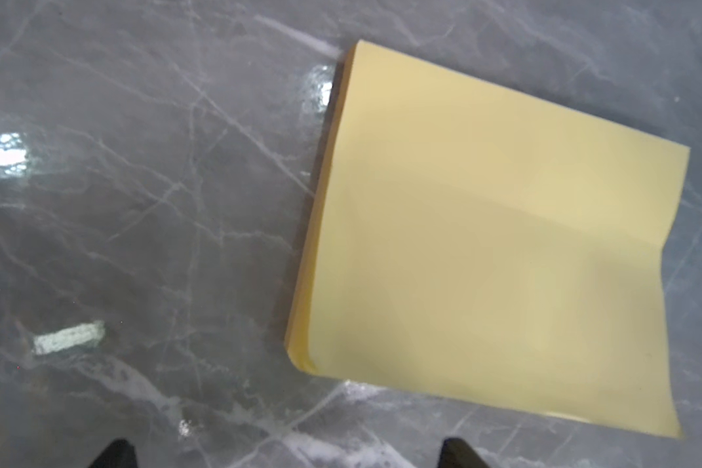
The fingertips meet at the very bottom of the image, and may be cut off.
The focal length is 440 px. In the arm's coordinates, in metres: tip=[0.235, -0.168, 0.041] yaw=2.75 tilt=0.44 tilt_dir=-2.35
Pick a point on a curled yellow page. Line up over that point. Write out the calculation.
Curled yellow page: at (481, 284)
Going straight down, the gripper lands at: (273, 400)
Gap right in the image ≈ 0.054 m
Gap up in the image ≈ 0.032 m
Image right, in the arm's axes = (cos(yaw), sin(yaw)) = (cos(2.75), sin(2.75)) = (-0.924, 0.382)
Image up, in the arm's axes = (-sin(yaw), cos(yaw)) = (-0.382, -0.924)
Move = gap right * image right + gap up * image up = 0.054 * (-0.924, 0.382) + 0.032 * (-0.382, -0.924) = (-0.062, -0.009) m
Target = tip + move = (0.235, -0.168) + (-0.062, -0.009) = (0.173, -0.177) m
Length of the move = sqrt((-0.062)^2 + (-0.009)^2) = 0.063 m
Lined up to begin with (within 0.02 m)? 0.063 >= 0.02, so no
